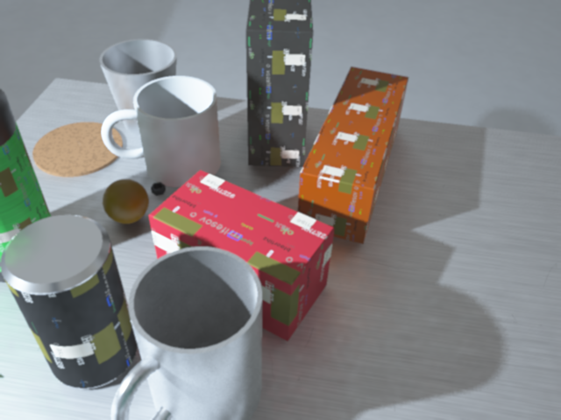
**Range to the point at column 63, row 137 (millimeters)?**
615 millimeters.

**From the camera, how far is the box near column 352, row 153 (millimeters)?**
501 millimeters.

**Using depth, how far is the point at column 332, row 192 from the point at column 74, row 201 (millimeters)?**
261 millimeters.

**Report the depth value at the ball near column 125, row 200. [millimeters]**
497 millimeters.

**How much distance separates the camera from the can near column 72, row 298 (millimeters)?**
328 millimeters.

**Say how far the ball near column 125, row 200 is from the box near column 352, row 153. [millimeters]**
213 millimeters.

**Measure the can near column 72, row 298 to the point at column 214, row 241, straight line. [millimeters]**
117 millimeters.

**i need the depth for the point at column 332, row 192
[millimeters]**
482 millimeters.

